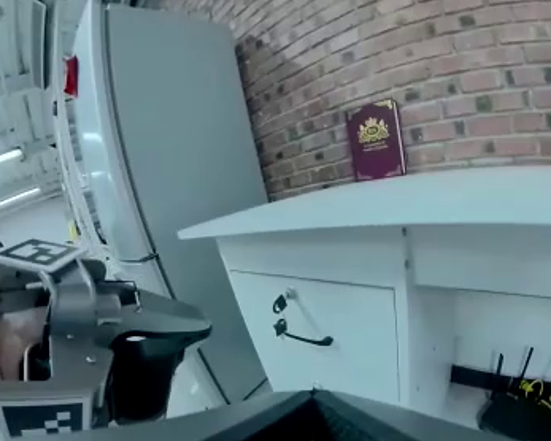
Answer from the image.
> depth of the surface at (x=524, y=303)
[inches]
14.1 inches
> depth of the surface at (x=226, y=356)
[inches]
30.2 inches
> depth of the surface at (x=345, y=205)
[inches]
6.4 inches
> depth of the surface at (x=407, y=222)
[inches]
5.0 inches
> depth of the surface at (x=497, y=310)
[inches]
16.1 inches
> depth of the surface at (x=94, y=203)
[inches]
35.7 inches
